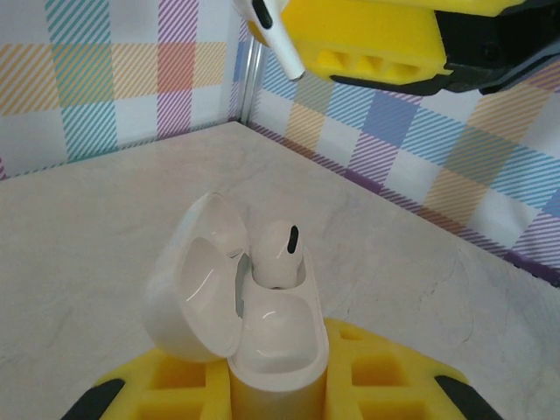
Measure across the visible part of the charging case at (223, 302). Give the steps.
Physical size ≈ 3.8 cm
Endpoints: (157, 261), (326, 366)
Size in the image = √((326 − 157)² + (366 − 261)²) = 199 px
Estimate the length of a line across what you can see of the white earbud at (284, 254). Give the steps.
Physical size ≈ 1.4 cm
Endpoints: (252, 254), (302, 254)
Size in the image = 302 − 252 = 50 px
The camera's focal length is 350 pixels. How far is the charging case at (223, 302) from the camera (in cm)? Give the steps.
Distance from the camera = focal length × physical size / size in the image = 350 × 3.8 / 199 = 6.7 cm
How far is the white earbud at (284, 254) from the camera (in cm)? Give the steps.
Distance from the camera = focal length × physical size / size in the image = 350 × 1.4 / 50 = 9.8 cm
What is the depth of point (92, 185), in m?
0.497
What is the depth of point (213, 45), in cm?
69.2
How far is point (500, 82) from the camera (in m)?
0.117
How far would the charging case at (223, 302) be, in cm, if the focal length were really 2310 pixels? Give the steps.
Distance from the camera = focal length × physical size / size in the image = 2310 × 3.8 / 199 = 44.1 cm
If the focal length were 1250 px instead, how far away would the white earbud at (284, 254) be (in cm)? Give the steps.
Distance from the camera = focal length × physical size / size in the image = 1250 × 1.4 / 50 = 35.0 cm
